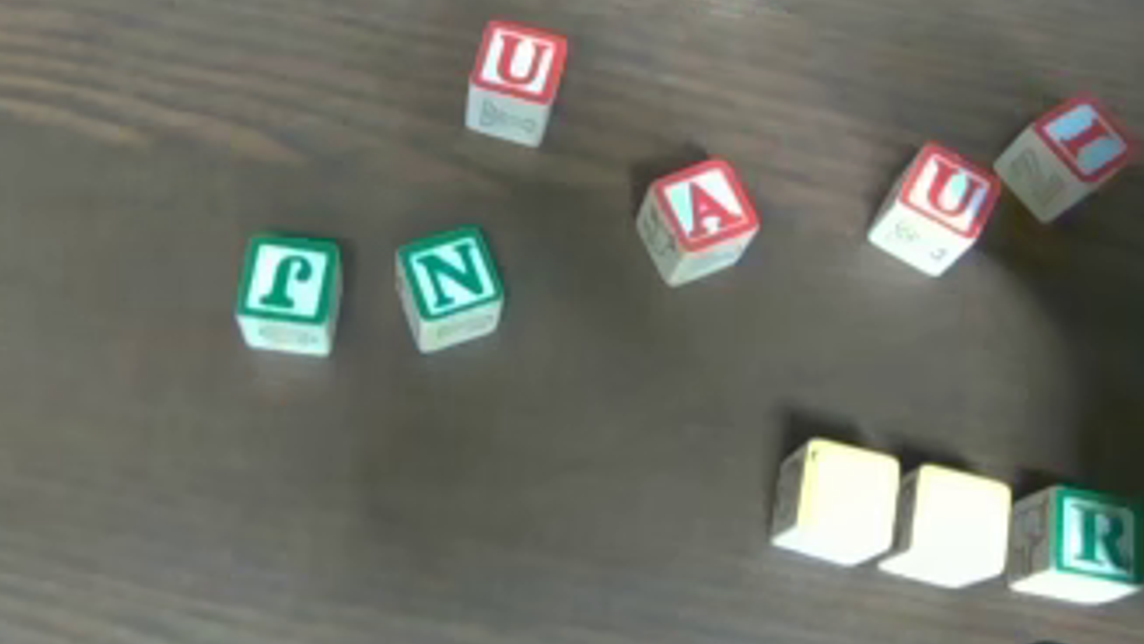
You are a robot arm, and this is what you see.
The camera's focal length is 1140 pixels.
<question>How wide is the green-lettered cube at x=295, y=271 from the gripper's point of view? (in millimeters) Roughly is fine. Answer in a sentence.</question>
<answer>I'd put it at 31 mm.</answer>
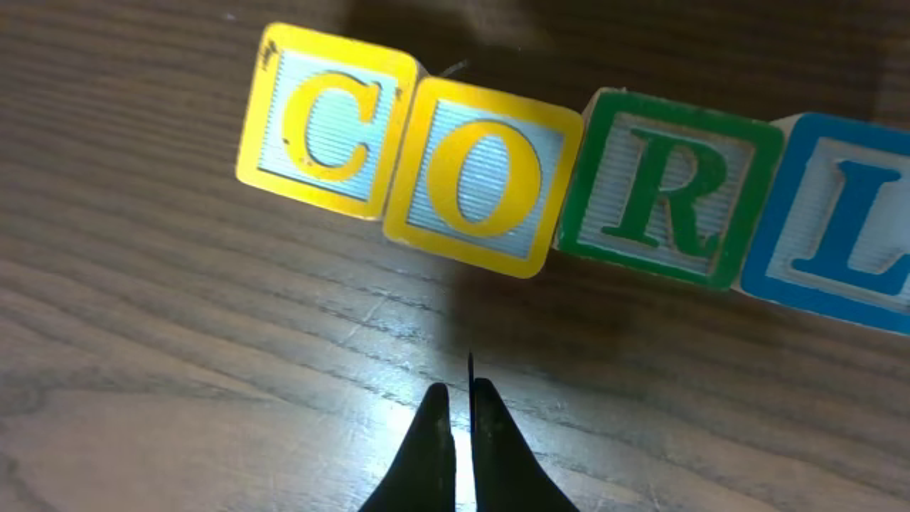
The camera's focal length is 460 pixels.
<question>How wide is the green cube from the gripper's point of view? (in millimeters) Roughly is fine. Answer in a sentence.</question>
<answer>I'd put it at 30 mm.</answer>
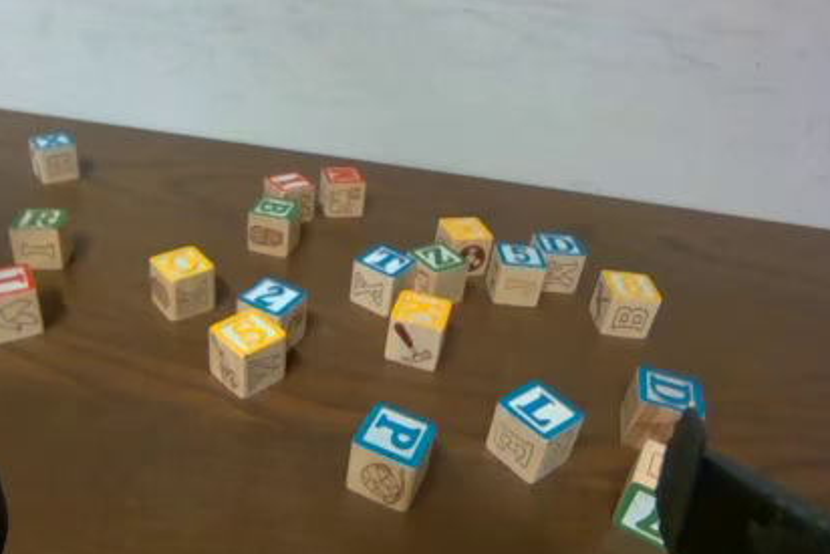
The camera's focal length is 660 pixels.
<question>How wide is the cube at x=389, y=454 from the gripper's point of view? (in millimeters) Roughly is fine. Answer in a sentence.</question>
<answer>I'd put it at 33 mm.</answer>
